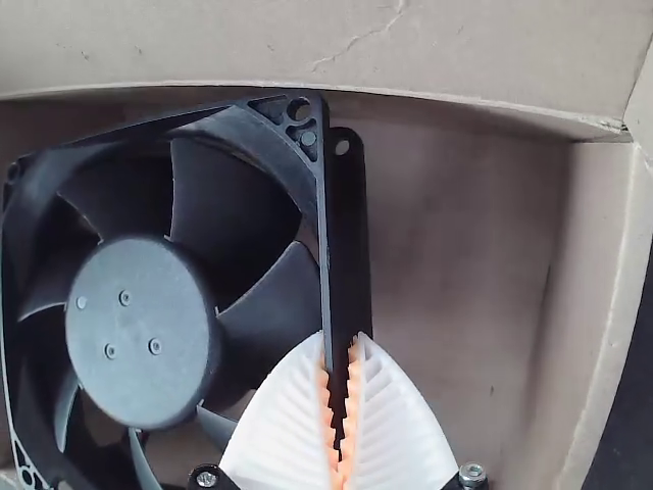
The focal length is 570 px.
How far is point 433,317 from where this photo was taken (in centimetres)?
18.5

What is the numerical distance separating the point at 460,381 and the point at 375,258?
0.169 ft

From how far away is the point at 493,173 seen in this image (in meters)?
0.168

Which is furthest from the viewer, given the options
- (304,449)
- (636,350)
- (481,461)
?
(481,461)

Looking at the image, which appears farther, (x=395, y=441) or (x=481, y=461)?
(x=481, y=461)

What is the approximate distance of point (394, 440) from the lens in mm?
109

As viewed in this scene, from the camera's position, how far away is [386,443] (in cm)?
10.8

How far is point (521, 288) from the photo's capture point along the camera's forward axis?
0.566 ft

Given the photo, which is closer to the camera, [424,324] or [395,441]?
[395,441]

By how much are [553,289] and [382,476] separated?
0.085 metres

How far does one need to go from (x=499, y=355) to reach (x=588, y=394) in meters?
0.092

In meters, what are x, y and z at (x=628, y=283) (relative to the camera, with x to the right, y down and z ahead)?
(0.049, 0.004, 0.083)

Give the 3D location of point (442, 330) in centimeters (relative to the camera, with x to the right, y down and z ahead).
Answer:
(3.6, 2.4, 18.4)

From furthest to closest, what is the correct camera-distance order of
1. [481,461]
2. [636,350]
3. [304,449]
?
[481,461]
[636,350]
[304,449]

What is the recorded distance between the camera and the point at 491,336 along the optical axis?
17.9cm

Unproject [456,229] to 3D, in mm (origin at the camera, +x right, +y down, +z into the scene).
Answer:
(39, -9, 176)

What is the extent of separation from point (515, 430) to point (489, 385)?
2.0 centimetres

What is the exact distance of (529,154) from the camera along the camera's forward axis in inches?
6.42

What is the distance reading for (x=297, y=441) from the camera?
109mm

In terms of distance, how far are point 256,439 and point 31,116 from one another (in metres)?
0.123

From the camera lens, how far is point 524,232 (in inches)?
6.64

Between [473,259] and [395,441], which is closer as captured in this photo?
[395,441]

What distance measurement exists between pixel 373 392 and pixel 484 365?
73mm
